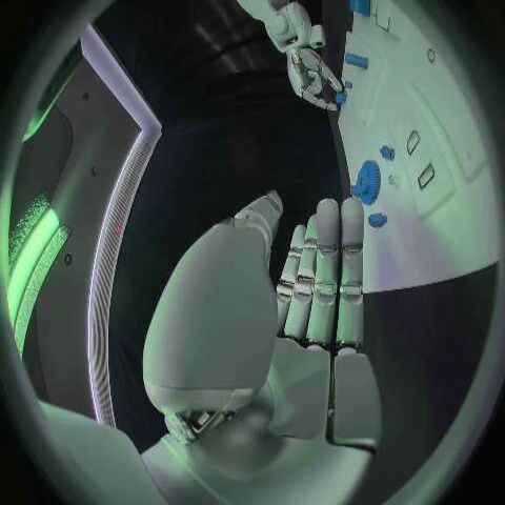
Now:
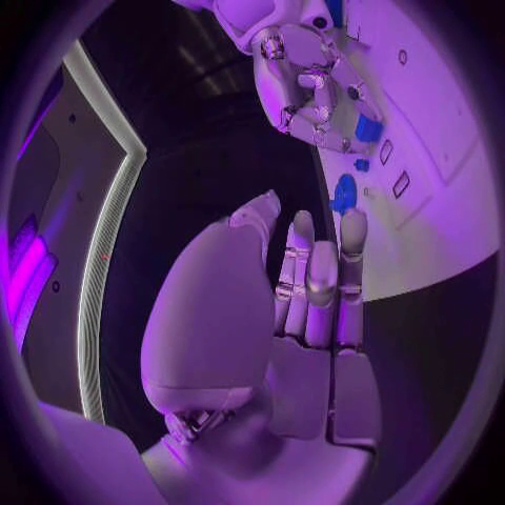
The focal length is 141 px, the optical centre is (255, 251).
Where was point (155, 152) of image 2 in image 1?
[170, 128]
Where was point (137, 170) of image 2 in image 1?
[152, 147]
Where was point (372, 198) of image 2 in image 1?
[397, 186]
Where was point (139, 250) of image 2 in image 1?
[153, 225]
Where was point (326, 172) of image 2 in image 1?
[349, 156]
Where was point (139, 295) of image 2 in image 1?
[152, 269]
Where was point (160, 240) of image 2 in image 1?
[174, 215]
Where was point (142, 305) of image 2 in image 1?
[154, 279]
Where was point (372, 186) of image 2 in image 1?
[398, 175]
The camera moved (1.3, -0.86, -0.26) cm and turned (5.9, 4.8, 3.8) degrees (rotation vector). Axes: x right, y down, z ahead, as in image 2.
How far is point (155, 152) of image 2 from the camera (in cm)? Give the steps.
In image 1: (170, 128)
Lens distortion: too large to triangulate
Estimated depth ≈ 123.5 cm
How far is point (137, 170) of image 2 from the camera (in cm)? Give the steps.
In image 1: (152, 147)
Lens distortion: too large to triangulate
Estimated depth ≈ 121.5 cm
